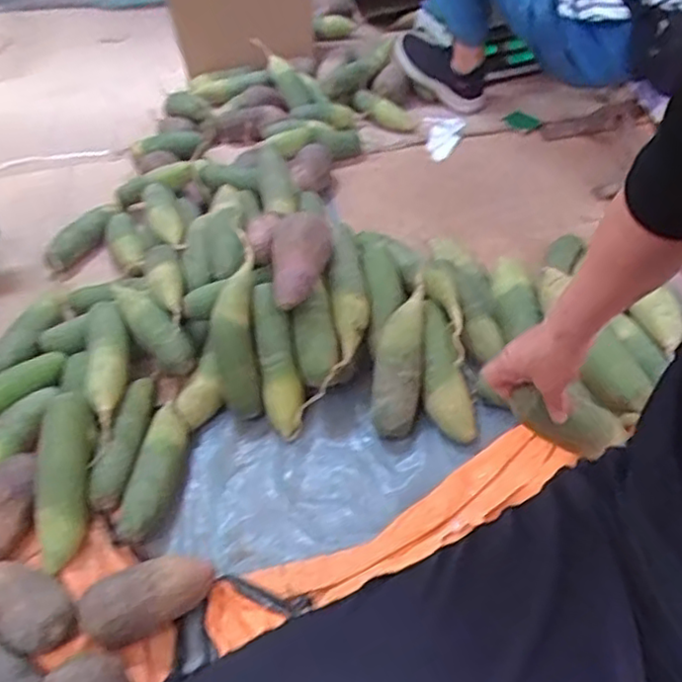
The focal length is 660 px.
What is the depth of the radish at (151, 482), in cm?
84.7
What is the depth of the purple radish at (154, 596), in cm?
71.5
